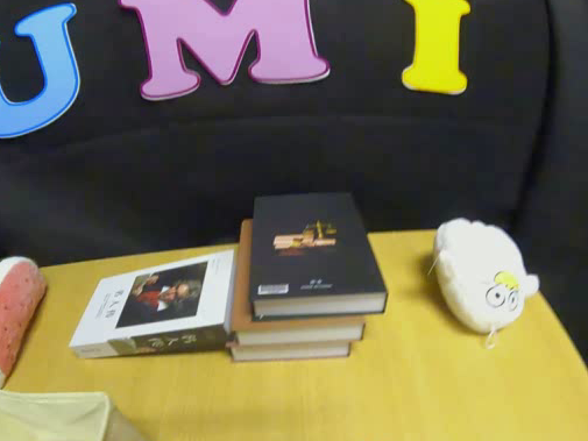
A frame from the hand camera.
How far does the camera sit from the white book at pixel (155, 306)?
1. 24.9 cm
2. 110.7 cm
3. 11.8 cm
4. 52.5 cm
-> 4. 52.5 cm
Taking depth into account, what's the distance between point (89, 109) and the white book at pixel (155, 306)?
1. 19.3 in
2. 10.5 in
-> 1. 19.3 in
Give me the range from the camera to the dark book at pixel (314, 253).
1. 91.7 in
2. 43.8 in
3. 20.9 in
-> 3. 20.9 in
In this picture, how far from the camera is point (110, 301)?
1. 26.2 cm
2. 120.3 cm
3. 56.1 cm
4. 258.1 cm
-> 3. 56.1 cm
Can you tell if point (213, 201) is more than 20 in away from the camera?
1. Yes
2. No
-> 1. Yes
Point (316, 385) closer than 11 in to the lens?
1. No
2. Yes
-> 1. No
